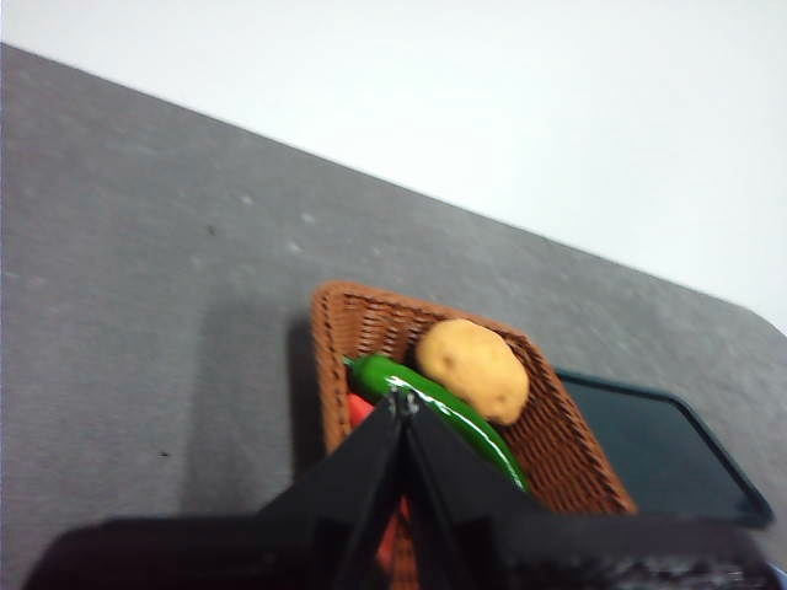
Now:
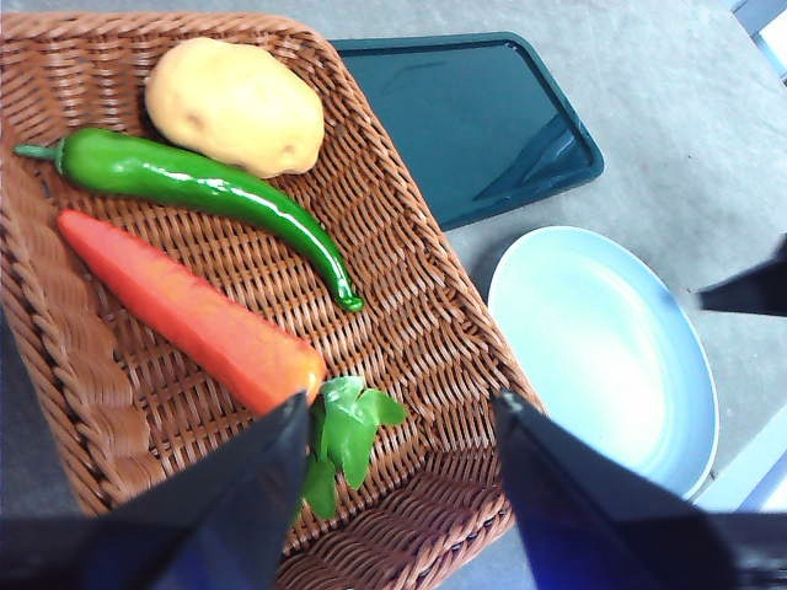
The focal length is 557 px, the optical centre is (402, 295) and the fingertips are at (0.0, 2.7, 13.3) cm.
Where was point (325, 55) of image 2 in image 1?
[533, 352]
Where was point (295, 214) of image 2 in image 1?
[499, 445]
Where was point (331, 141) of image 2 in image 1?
[531, 411]
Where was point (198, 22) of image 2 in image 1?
[457, 314]
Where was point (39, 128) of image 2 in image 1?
[345, 351]
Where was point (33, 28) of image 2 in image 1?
[368, 294]
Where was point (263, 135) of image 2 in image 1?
[488, 381]
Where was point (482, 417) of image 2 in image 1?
out of view
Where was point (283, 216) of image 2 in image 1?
[489, 443]
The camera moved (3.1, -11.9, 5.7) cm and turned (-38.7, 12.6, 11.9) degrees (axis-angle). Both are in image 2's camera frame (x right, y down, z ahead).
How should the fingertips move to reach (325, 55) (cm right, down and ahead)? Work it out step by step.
In image 1: (533, 352)
Lens distortion: small
With the camera's turn undone = (533, 352) rotated by (38.7, -12.6, -11.9) degrees = (382, -81)
Disparity in y = -81 - 55 = -136 px
Pixels from centre = -81 - 295 = -376 px
Depth = (focal length * move down - pixels from centre * move ahead) / disparity = (557 * (-11.9) - (-376) * 5.7) / (-136) = (-6628.3 - (-2143.2)) / (-136) = -4485.1 / (-136) = 33.0 cm
Right of the camera = (x - centre x) * depth / focal length = (325 - 402) * 33.0 / 557 = -4.6 cm
Down from the camera = (y - centre y) * depth / focal length = (55 - 295) * 33.0 / 557 = -14.2 cm
From the fingertips = (right, down, depth) - fingertips = (-4.6, -14.2, 33.0) - (0.0, 2.7, 13.3) = (-4.6, -16.9, 19.7) cm
Is that point where the fingertips would close? no
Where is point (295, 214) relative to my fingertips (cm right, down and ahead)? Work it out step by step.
In image 1: (499, 445)
Lens distortion: small
With the camera's turn undone = (499, 445) rotated by (38.7, -12.6, -11.9) degrees = (362, 42)
Disparity in y = 42 - 214 = -172 px
Pixels from centre = 42 - 295 = -253 px
Depth = (focal length * move down - pixels from centre * move ahead) / disparity = (557 * (-11.9) - (-253) * 5.7) / (-172) = (-6628.3 - (-1442.1)) / (-172) = -5186.2 / (-172) = 30.2 cm
Right of the camera = (x - centre x) * depth / focal length = (295 - 402) * 30.2 / 557 = -5.8 cm
Down from the camera = (y - centre y) * depth / focal length = (214 - 295) * 30.2 / 557 = -4.4 cm
From the fingertips = (right, down, depth) - fingertips = (-5.8, -4.4, 30.2) - (0.0, 2.7, 13.3) = (-5.8, -7.1, 16.9) cm
Is that point where the fingertips would close? no
